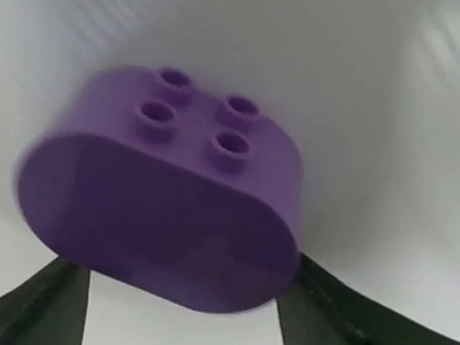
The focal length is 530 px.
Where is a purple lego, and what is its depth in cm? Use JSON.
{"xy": [161, 185], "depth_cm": 9.8}
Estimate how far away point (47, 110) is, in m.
0.136
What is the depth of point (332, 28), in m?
0.110
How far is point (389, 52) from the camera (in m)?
0.110
